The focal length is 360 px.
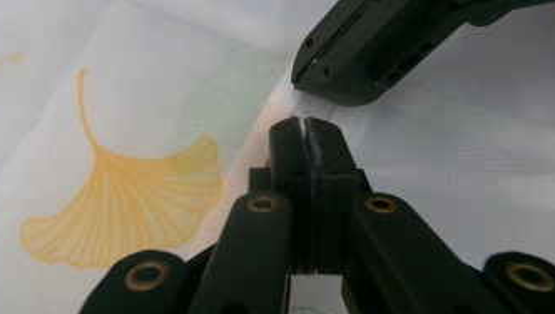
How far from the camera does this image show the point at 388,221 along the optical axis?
53mm

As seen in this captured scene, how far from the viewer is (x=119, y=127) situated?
107 mm

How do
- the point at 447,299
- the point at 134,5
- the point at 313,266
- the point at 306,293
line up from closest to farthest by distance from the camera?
the point at 447,299 → the point at 313,266 → the point at 306,293 → the point at 134,5

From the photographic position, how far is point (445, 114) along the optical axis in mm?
116

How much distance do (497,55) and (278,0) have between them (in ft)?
0.27

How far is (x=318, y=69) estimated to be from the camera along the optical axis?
96 mm

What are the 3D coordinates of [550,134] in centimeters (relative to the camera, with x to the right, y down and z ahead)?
(8.0, -0.7, 10.6)

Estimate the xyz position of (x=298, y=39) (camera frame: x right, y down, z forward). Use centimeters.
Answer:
(0.7, -4.0, 12.4)

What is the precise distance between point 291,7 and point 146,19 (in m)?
0.05

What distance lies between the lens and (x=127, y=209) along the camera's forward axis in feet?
0.33

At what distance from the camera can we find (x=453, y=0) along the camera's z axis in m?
0.08

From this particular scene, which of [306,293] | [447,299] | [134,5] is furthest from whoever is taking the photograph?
[134,5]

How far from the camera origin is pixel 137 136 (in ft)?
0.35

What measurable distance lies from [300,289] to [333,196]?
4.6cm

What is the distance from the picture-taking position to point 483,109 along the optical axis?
0.11 metres

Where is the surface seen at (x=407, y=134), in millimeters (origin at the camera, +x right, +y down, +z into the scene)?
(41, -7, 114)

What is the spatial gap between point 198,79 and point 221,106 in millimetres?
12

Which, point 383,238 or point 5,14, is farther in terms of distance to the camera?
point 5,14

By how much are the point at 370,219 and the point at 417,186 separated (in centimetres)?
6.3

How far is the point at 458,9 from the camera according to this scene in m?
0.08

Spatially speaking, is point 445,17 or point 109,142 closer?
point 445,17

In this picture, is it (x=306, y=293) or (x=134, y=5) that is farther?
(x=134, y=5)

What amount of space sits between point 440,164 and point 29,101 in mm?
126
